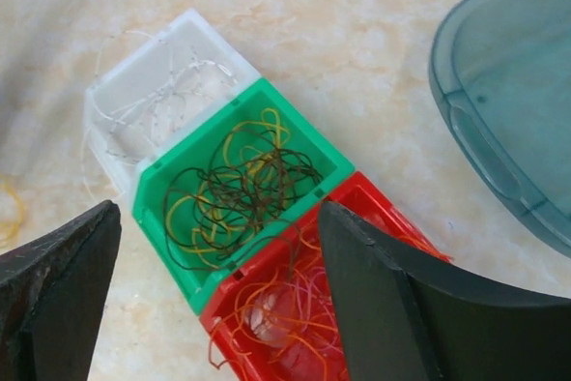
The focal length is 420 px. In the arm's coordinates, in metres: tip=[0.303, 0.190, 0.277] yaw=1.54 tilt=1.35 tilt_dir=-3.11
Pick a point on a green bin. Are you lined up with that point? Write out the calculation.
Green bin: at (151, 183)
Where the gripper would land if lowered vertically: (292, 295)
Gap right in the image ≈ -0.116 m
Gap up in the image ≈ 0.095 m
Image right, in the arm's axes = (cos(yaw), sin(yaw)) = (cos(1.54), sin(1.54)) = (0.031, 1.000)
Image up, in the arm's axes = (-sin(yaw), cos(yaw)) = (-1.000, 0.031)
Move = gap right × image right + gap up × image up = -0.116 × (0.031, 1.000) + 0.095 × (-1.000, 0.031) = (-0.099, -0.113) m
Target = tip + move = (0.303, 0.190) + (-0.099, -0.113) = (0.204, 0.077) m
Length of the move = √((-0.099)² + (-0.113)²) = 0.150 m
Lined up (within 0.02 m)? 0.150 ≥ 0.02, so no
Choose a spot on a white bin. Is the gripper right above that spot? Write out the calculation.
White bin: at (160, 92)
Where the gripper would land if lowered vertically: (292, 295)
Gap right in the image ≈ -0.135 m
Gap up in the image ≈ 0.224 m
Image right, in the arm's axes = (cos(yaw), sin(yaw)) = (cos(1.54), sin(1.54)) = (0.031, 1.000)
Image up, in the arm's axes = (-sin(yaw), cos(yaw)) = (-1.000, 0.031)
Move = gap right × image right + gap up × image up = -0.135 × (0.031, 1.000) + 0.224 × (-1.000, 0.031) = (-0.228, -0.128) m
Target = tip + move = (0.303, 0.190) + (-0.228, -0.128) = (0.075, 0.062) m
Length of the move = √((-0.228)² + (-0.128)²) = 0.261 m
Lined up (within 0.02 m)? 0.261 ≥ 0.02, so no
